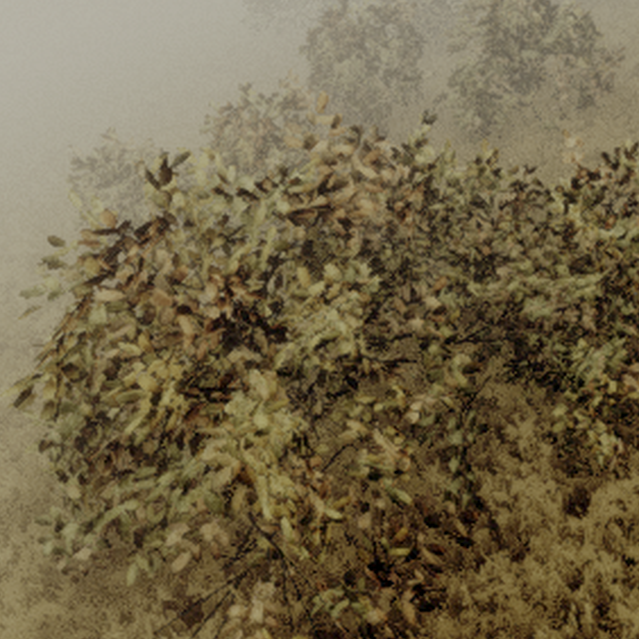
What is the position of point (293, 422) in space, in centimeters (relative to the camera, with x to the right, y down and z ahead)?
(-13, 64, 485)

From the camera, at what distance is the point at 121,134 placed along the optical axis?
2383 centimetres

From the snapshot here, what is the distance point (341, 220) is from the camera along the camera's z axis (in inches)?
199

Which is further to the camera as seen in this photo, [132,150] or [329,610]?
[132,150]

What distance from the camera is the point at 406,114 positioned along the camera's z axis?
15.8 m

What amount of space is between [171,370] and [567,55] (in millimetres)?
10454

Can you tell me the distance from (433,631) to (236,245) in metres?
3.10

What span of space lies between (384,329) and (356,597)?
7.92 ft

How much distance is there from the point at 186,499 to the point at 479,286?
3.09m

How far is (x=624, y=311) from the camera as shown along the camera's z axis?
5358 millimetres

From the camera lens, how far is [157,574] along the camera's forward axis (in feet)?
21.8

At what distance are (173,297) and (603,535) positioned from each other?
3.54m

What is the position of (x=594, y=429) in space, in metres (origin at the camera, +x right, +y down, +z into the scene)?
(2.18, 0.85, 5.56)

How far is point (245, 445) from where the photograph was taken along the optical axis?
433 cm

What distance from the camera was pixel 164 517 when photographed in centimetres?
650

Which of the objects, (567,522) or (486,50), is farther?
(486,50)

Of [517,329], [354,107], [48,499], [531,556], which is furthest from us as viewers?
[354,107]

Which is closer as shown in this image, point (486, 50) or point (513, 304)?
point (513, 304)

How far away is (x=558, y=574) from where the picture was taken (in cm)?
540

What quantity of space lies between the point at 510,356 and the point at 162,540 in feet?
11.2

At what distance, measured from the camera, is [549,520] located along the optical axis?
5.65 meters

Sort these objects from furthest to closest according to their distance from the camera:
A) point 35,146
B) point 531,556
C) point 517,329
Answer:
point 35,146 > point 517,329 > point 531,556

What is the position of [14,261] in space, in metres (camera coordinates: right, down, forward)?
(-6.07, -1.29, 15.80)
